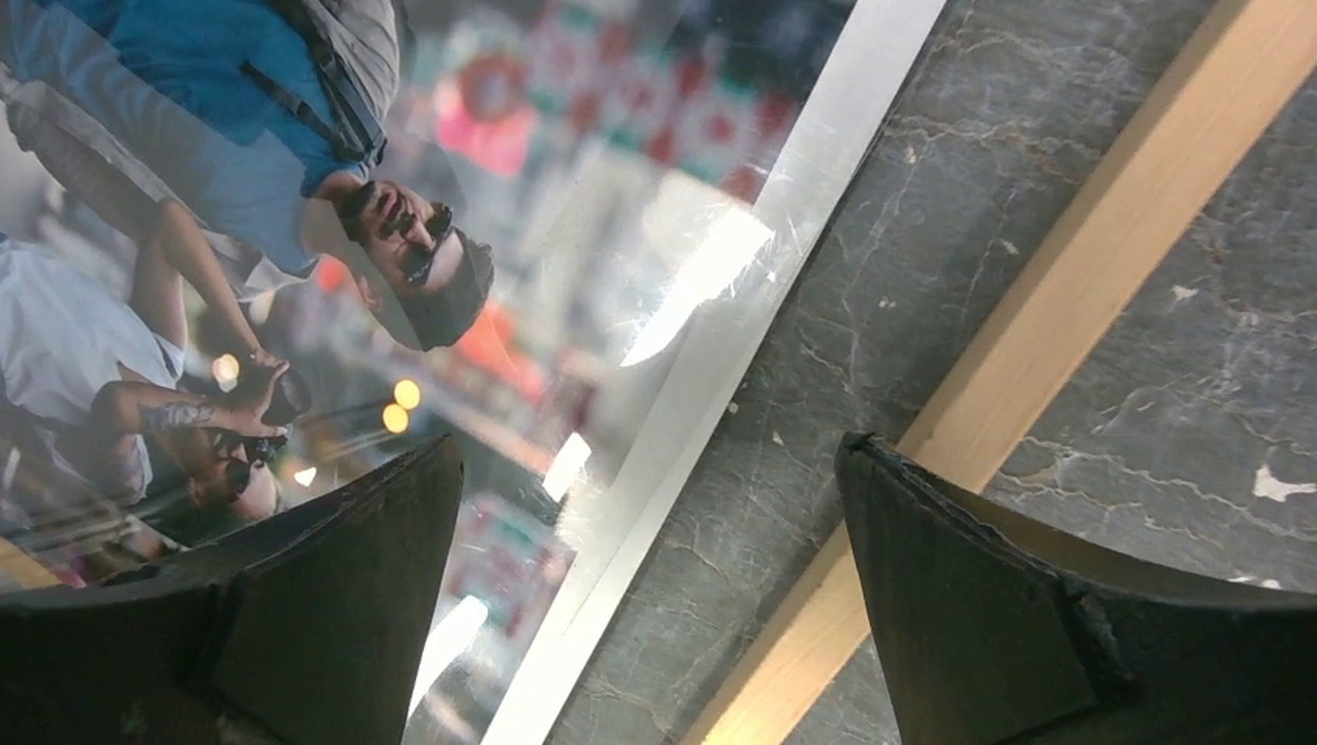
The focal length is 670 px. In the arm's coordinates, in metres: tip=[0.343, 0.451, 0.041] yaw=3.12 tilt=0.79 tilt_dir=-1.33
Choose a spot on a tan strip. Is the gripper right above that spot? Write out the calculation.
Tan strip: at (1246, 61)
Going straight down, the gripper lands at: (673, 427)
Gap right in the image ≈ 0.113 m
Gap up in the image ≈ 0.078 m
Image right, in the arm's axes = (cos(yaw), sin(yaw)) = (cos(3.12), sin(3.12)) = (-1.000, 0.022)
Image up, in the arm's axes = (-sin(yaw), cos(yaw)) = (-0.022, -1.000)
Move = gap right · image right + gap up · image up = 0.113 · (-1.000, 0.022) + 0.078 · (-0.022, -1.000) = (-0.115, -0.076) m
Target = tip + move = (0.343, 0.451) + (-0.115, -0.076) = (0.228, 0.375) m
Length of the move = √((-0.115)² + (-0.076)²) = 0.138 m
Lined up (within 0.02 m)? 0.138 ≥ 0.02, so no
